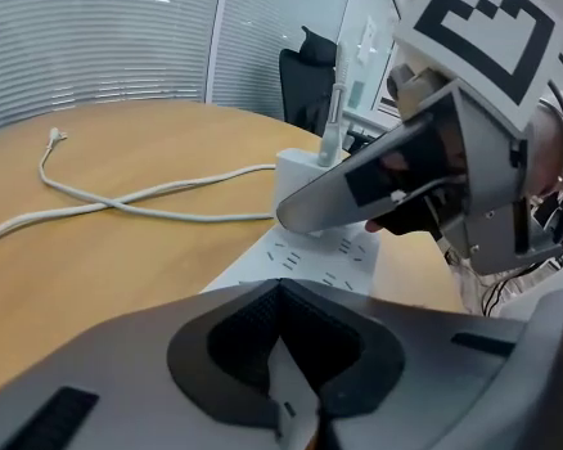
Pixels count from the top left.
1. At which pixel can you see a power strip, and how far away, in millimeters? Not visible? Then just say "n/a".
(320, 261), 146 mm
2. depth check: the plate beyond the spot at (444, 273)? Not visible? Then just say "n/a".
n/a
